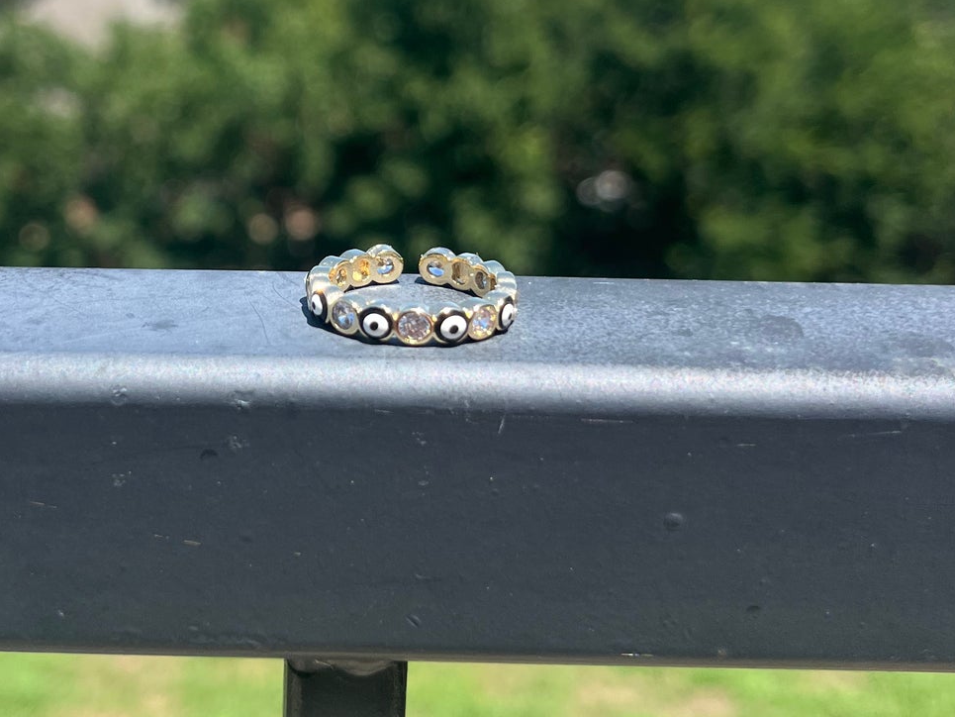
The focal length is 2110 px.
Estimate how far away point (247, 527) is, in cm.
21.1
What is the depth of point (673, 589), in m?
0.211
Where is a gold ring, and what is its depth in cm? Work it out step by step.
Location: (410, 320)
Edges: (305, 292), (514, 300)
Size in the image = √((514 - 305)² + (300 - 292)²) = 209 px
True size ≈ 2.1 cm
Distance = focal length · true size / size in the image = 2110 · 2.1 / 209 = 21.2 cm
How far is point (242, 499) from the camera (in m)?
0.211
